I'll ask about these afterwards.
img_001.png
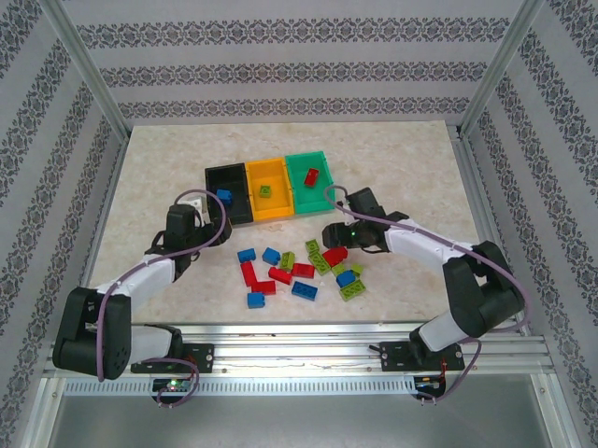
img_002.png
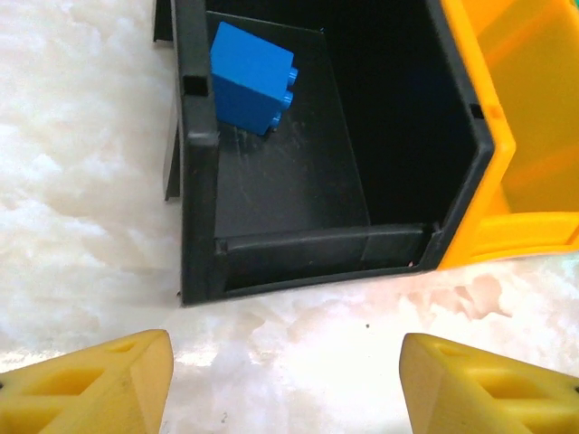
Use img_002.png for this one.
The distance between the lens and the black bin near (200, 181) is 10.2 cm.
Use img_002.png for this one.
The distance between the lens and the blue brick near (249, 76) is 16.4 cm.
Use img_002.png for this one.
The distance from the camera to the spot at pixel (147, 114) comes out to 17.7 cm.
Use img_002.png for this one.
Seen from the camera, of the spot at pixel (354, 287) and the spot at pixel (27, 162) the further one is the spot at pixel (354, 287).
